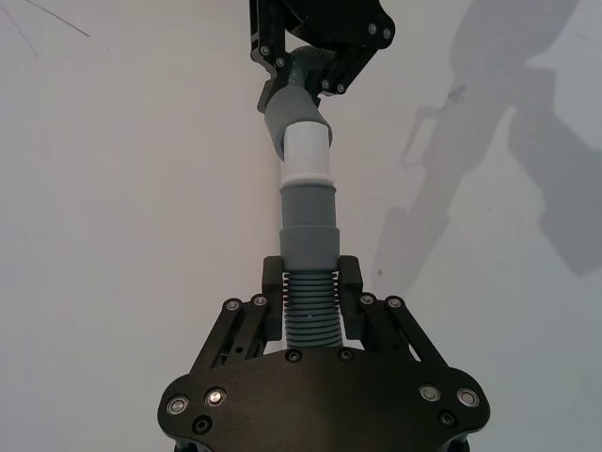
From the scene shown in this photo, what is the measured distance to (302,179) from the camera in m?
0.173

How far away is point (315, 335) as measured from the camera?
0.510 ft

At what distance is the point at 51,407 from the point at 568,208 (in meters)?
0.461

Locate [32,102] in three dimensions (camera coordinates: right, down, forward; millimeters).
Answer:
(-297, -139, 407)

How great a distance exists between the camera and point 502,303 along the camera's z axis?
0.259 m

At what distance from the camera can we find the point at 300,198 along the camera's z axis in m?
0.171

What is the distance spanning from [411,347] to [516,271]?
0.165 meters

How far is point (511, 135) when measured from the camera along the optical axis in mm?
311

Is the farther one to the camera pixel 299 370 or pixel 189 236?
pixel 189 236

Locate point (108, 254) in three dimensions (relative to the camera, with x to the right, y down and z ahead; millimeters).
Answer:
(-195, 28, 375)

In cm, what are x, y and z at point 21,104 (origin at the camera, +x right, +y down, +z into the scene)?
(-31.0, -13.7, 40.7)

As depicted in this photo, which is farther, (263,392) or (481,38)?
(481,38)

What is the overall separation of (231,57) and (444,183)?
0.263 meters

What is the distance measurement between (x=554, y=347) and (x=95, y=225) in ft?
1.338

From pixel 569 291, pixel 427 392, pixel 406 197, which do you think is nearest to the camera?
pixel 427 392

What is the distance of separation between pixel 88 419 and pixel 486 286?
0.362 m

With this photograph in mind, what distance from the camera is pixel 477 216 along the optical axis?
0.303 metres

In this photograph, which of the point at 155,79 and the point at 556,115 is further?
the point at 155,79

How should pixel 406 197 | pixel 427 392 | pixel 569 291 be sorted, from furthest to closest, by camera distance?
pixel 406 197 > pixel 569 291 > pixel 427 392

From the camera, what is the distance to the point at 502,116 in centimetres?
32.5

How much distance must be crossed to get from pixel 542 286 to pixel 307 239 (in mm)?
181

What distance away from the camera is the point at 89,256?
37.9cm

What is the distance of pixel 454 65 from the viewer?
1.248ft
